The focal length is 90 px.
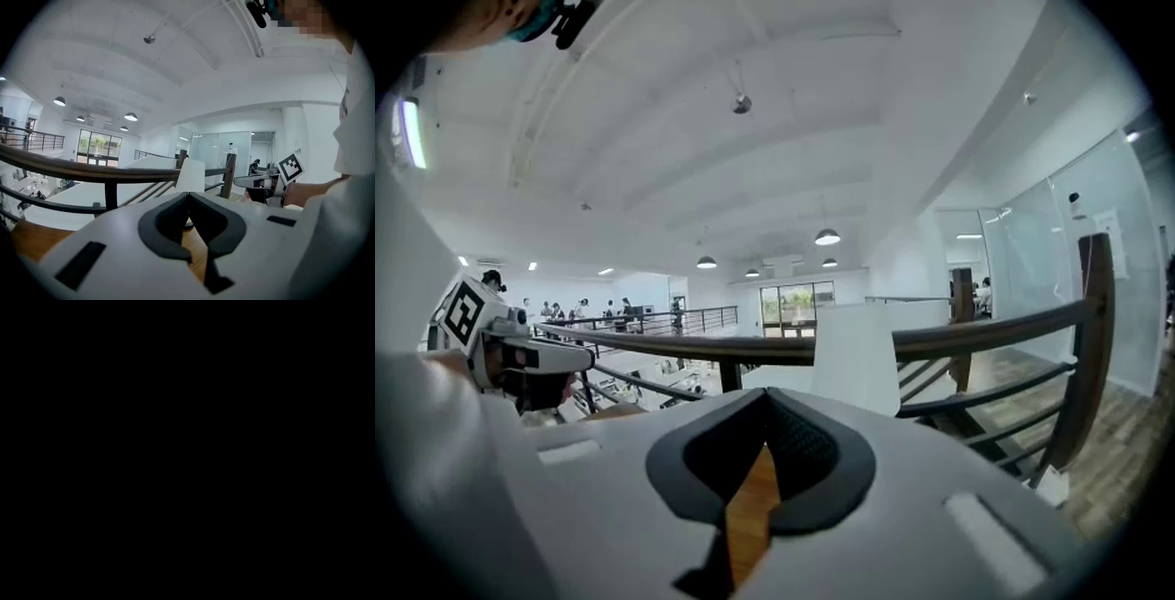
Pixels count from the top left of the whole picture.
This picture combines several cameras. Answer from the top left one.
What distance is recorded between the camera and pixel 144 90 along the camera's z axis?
301.9 cm

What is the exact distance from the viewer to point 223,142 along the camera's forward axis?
11.309ft

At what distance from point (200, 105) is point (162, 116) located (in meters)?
1.899

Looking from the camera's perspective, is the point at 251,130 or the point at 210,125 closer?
the point at 251,130

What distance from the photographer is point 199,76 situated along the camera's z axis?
2191mm

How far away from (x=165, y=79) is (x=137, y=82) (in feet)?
3.831

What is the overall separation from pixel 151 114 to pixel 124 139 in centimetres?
269.8

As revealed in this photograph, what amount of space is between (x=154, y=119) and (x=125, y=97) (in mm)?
1823

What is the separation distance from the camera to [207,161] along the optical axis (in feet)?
12.690

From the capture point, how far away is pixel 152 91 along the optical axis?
10.301ft

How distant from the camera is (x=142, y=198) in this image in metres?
1.728

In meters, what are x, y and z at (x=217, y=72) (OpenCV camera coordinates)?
(0.767, -1.971, 1.760)

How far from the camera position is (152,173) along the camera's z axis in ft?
1.528

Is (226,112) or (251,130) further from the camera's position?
(251,130)

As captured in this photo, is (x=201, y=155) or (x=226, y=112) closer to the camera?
(x=226, y=112)

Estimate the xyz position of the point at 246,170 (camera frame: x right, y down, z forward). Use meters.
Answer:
(2.041, 0.725, 2.730)

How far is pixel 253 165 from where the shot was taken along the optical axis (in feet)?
11.446

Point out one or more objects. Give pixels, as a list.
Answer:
- shade [190, 175]
